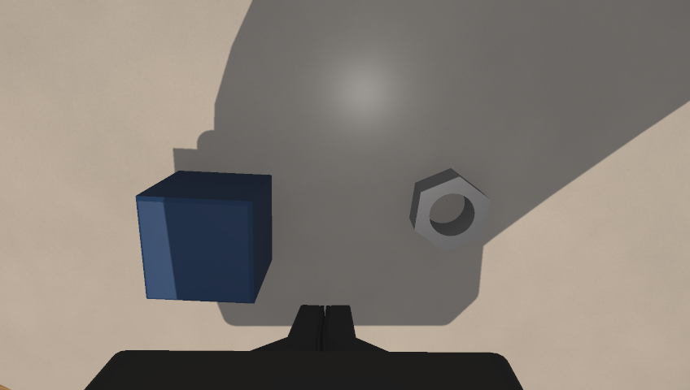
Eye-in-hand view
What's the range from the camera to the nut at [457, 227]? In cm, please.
It's about 15.9 centimeters away.
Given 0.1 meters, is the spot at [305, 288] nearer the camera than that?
no
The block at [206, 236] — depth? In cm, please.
I'd estimate 13.0 centimeters.
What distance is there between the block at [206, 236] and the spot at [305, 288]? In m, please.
I get 0.060 meters.
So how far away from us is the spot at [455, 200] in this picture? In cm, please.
About 16.4 centimeters.
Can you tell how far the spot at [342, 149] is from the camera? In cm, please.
It's about 15.8 centimeters away.
